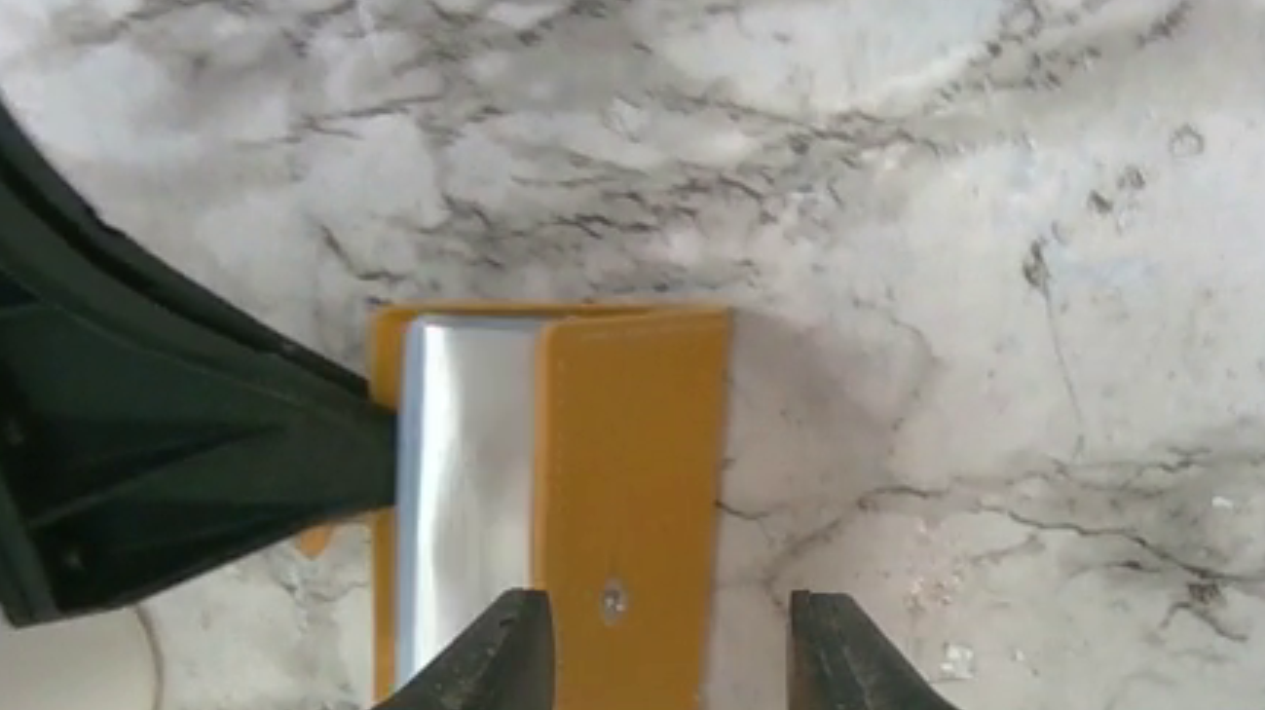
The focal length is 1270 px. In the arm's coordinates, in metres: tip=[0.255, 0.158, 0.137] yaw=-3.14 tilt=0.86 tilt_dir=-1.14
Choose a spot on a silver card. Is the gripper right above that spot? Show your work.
Silver card: pixel (460, 480)
Going straight down, the gripper lands at: (962, 479)
Error right in the image ≈ -0.085 m
Error up in the image ≈ 0.002 m
Image right, in the arm's axes = (cos(yaw), sin(yaw)) = (cos(-3.14), sin(-3.14)) = (-1.000, -0.002)
Image up, in the arm's axes = (-sin(yaw), cos(yaw)) = (0.002, -1.000)
Move = error right × image right + error up × image up = -0.085 × (-1.000, -0.002) + 0.002 × (0.002, -1.000) = (0.085, -0.002) m
Goal = tip + move = (0.255, 0.158) + (0.085, -0.002) = (0.340, 0.156) m
Distance to move = √(0.085² + (-0.002)²) = 0.085 m
Lined up (within 0.02 m)? 0.085 ≥ 0.02, so no
